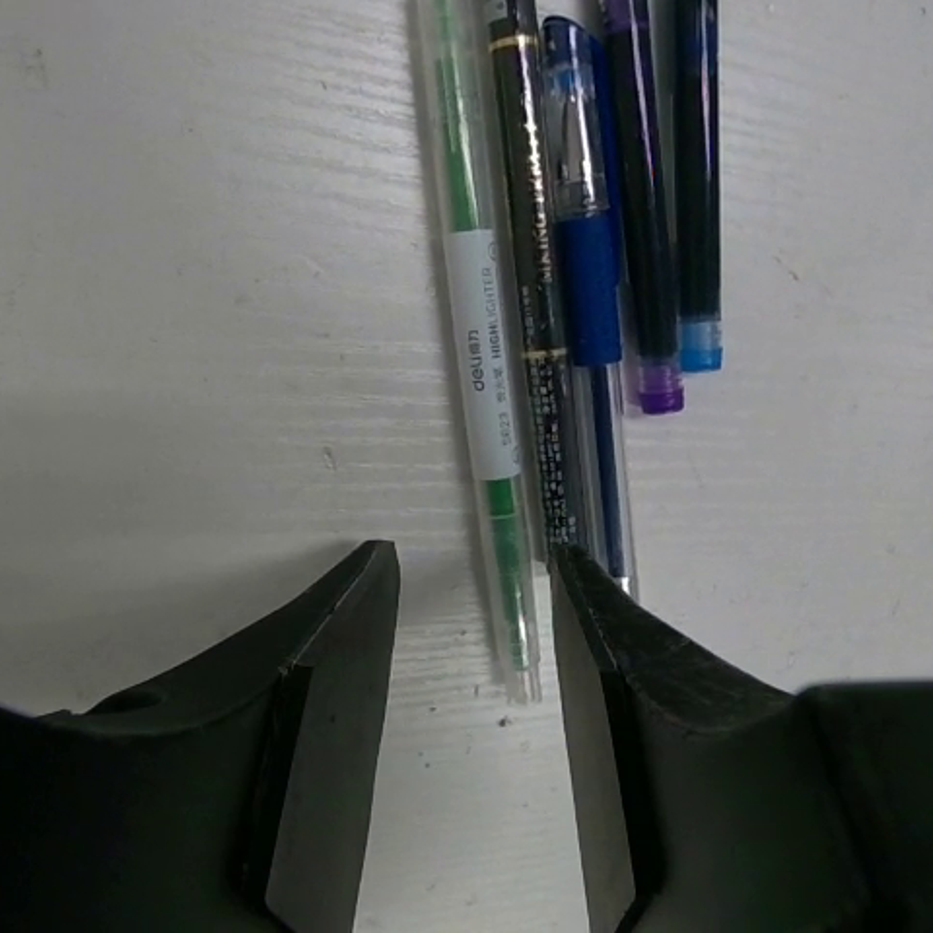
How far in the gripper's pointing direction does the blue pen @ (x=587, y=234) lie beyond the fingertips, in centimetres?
4.9 centimetres.

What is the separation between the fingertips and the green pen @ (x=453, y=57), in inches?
3.7 inches.

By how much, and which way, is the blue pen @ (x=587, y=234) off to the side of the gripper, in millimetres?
Right by 23 millimetres.

